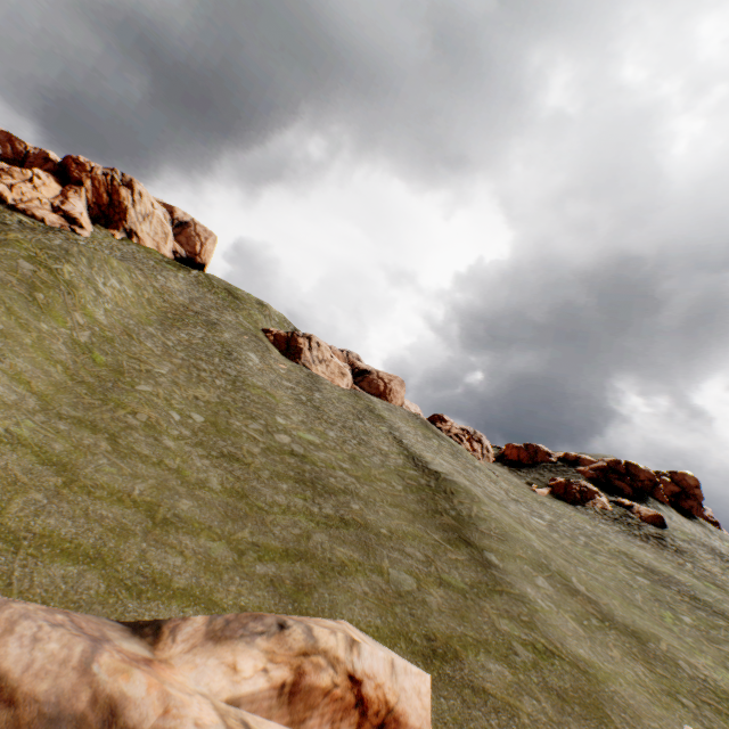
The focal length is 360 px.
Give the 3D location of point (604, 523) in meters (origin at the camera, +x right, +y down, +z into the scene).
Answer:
(27.38, 18.15, 41.62)

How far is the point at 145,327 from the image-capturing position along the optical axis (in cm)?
3048

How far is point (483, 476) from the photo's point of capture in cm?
3953

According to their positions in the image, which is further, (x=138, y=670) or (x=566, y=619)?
(x=566, y=619)

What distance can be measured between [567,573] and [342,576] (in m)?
15.0

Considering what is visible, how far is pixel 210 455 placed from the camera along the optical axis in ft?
61.6

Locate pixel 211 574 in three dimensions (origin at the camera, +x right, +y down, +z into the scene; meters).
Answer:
(-4.75, 6.52, 11.31)

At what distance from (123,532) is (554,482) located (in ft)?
175

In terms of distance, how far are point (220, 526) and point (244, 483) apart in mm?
3872

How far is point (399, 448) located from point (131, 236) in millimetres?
58129

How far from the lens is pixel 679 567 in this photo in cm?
3344

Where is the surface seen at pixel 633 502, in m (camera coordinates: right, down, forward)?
(33.67, 17.30, 45.56)

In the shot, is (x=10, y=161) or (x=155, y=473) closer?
(x=155, y=473)

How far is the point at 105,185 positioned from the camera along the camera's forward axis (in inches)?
2272

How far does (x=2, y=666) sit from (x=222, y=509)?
439 inches

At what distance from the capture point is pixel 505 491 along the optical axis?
3859 centimetres

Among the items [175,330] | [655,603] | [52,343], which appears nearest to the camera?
[52,343]

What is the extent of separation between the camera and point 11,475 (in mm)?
10828

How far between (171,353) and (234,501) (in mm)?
18378

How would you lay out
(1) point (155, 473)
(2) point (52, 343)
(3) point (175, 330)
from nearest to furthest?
(1) point (155, 473), (2) point (52, 343), (3) point (175, 330)

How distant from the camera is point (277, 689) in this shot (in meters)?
6.33

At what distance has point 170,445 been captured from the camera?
1770 cm

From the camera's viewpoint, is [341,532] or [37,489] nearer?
[37,489]
